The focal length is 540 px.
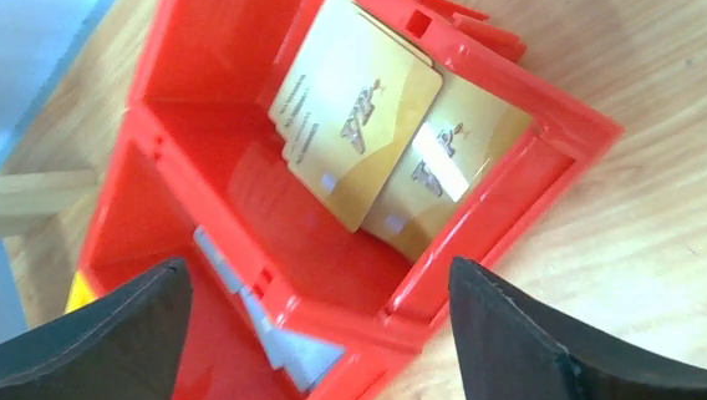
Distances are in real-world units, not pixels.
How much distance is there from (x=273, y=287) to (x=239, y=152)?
0.084m

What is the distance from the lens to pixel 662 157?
0.195 metres

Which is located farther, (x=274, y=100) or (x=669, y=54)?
(x=274, y=100)

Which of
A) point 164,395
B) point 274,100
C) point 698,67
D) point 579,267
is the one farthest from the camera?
point 274,100

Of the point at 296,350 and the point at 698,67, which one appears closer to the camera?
the point at 698,67

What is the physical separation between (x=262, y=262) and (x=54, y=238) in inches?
16.39

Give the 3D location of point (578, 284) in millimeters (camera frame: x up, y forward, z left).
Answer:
(-34, 217, -89)

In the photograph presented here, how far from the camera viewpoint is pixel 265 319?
1.044 ft

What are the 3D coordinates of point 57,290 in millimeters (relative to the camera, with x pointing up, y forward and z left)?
(-96, 538, 311)

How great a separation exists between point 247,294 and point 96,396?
0.243 m

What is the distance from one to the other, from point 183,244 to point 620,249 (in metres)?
0.260

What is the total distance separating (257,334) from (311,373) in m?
0.052

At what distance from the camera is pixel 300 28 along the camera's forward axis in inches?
11.36

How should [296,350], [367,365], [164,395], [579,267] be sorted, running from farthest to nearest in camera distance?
[296,350] → [367,365] → [579,267] → [164,395]

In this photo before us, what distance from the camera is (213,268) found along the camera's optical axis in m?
0.351

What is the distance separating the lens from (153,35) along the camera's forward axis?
0.244m

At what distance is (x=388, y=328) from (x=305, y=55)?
13.7 centimetres

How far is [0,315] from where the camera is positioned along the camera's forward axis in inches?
24.37

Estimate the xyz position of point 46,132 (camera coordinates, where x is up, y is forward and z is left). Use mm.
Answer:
(67, 513, 307)

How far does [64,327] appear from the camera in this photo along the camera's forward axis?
9.3cm

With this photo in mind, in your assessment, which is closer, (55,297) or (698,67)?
(698,67)

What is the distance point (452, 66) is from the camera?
0.158 m

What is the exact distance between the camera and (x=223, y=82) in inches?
11.17
